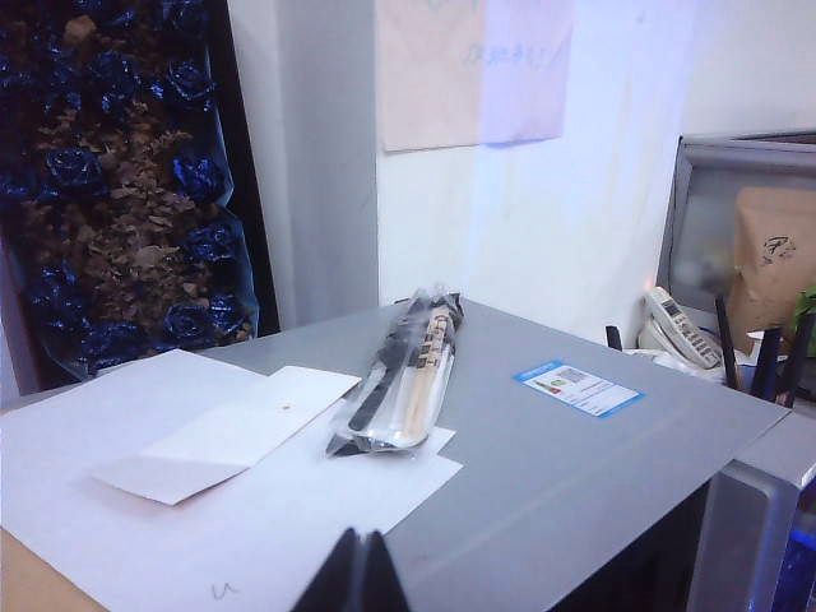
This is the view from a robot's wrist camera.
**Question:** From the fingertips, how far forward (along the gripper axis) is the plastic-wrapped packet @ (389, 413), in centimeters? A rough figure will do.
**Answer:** About 17 centimeters, forward only.

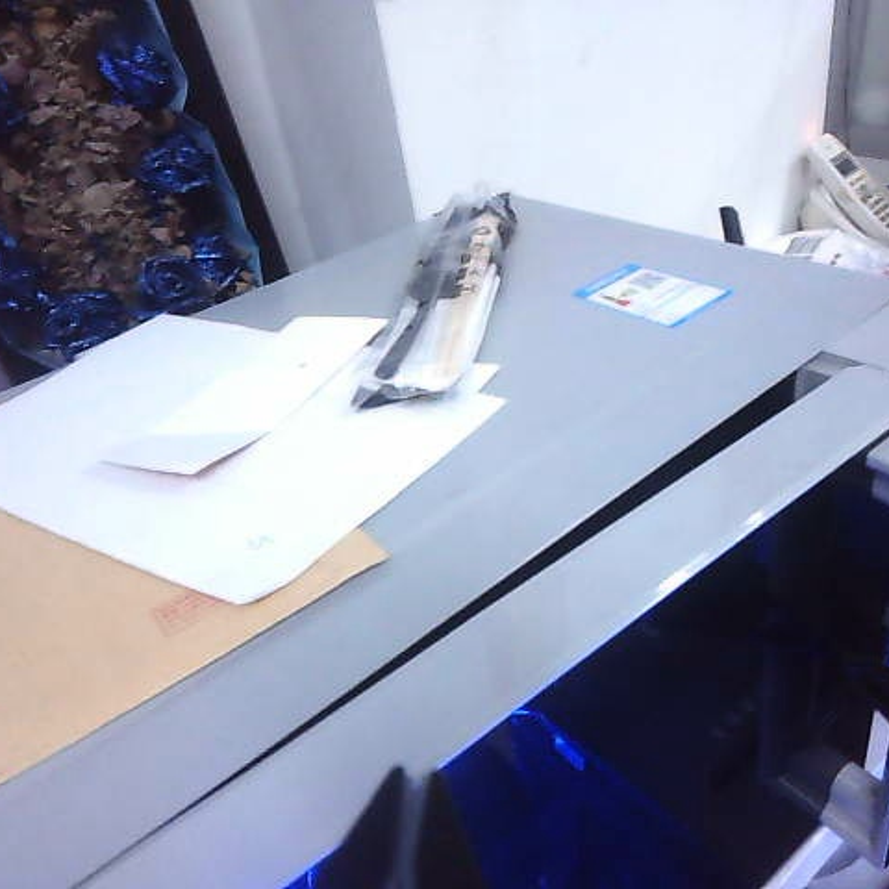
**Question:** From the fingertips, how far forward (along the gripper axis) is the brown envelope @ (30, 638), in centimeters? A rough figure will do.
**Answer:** About 13 centimeters, forward only.

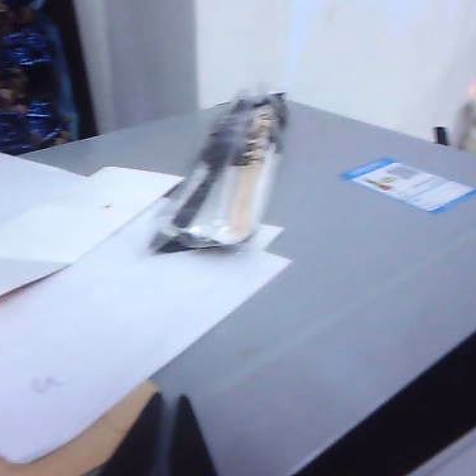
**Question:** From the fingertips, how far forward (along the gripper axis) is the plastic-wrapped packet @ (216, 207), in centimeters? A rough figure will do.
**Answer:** About 18 centimeters, forward only.

